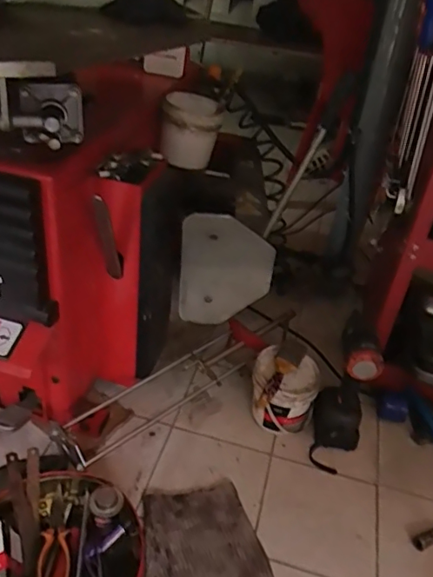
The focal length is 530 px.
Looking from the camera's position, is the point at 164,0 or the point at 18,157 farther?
the point at 164,0

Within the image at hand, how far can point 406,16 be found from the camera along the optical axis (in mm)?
1091

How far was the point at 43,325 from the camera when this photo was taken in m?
0.837

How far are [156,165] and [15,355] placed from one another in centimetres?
38.3

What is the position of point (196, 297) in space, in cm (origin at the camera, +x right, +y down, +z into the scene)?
(-3.9, 1.7, 100.7)

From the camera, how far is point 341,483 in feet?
3.177

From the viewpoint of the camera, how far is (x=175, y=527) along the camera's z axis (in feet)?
2.821

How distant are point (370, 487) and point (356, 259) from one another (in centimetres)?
61.0

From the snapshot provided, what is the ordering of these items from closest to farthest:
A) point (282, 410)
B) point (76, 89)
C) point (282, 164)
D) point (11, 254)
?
point (76, 89) < point (11, 254) < point (282, 410) < point (282, 164)

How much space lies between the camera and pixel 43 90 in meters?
0.661

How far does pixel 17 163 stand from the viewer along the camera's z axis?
717mm

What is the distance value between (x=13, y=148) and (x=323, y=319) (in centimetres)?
92.2

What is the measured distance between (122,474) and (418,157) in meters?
0.757

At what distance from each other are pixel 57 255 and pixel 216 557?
1.758 ft

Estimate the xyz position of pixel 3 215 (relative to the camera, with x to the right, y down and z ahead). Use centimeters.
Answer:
(-29.7, -10.3, 73.6)

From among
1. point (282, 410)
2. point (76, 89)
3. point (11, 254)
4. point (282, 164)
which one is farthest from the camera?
point (282, 164)

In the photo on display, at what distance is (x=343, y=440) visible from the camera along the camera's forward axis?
99.0 centimetres

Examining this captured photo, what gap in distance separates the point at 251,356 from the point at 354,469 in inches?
11.34

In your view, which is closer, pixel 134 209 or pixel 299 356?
pixel 134 209

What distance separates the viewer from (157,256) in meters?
0.896

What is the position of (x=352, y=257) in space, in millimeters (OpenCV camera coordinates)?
(357, -81, 1401)

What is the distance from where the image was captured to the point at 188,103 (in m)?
1.080

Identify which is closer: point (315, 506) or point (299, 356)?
point (315, 506)
